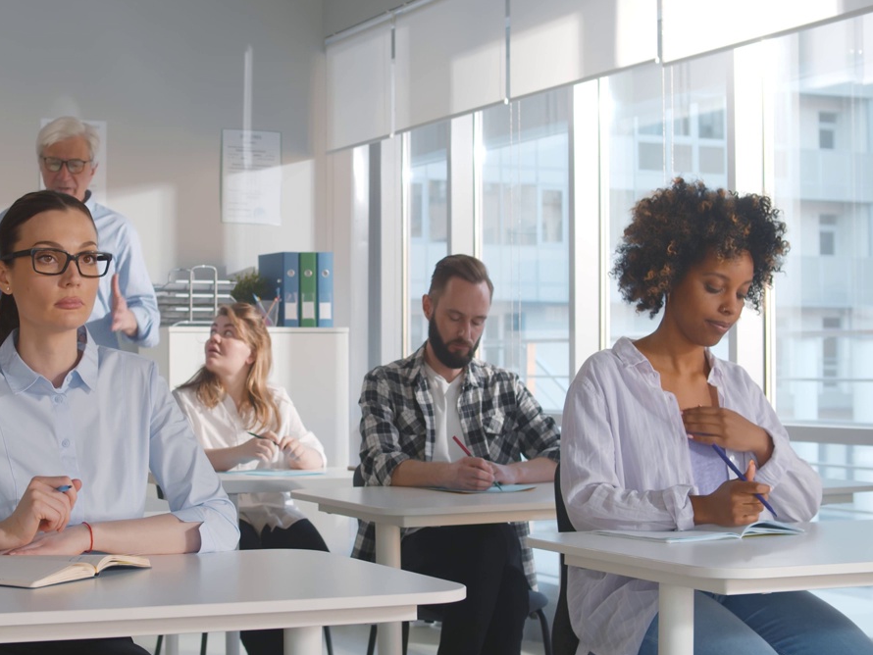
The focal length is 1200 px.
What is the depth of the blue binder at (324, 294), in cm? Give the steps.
Edges: (325, 251), (325, 327)
True size ≈ 36.5 cm
Size in the image = 327 − 251 = 76 px
Depth = focal length × true size / size in the image = 1200 × 36.5 / 76 = 576.3 cm
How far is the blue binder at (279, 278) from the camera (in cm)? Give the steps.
Edges: (280, 252), (280, 326)
True size ≈ 35.6 cm
Size in the image = 326 − 252 = 74 px
Depth = focal length × true size / size in the image = 1200 × 35.6 / 74 = 577.3 cm
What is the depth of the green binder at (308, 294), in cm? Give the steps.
Edges: (307, 252), (307, 327)
True size ≈ 36.1 cm
Size in the image = 327 − 252 = 75 px
Depth = focal length × true size / size in the image = 1200 × 36.1 / 75 = 577.6 cm
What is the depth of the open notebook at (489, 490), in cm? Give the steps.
Edges: (431, 489), (534, 485)
True size ≈ 26.1 cm
Size in the image = √((534 − 431)² + (489 − 485)²) = 103 px
Depth = focal length × true size / size in the image = 1200 × 26.1 / 103 = 304.1 cm
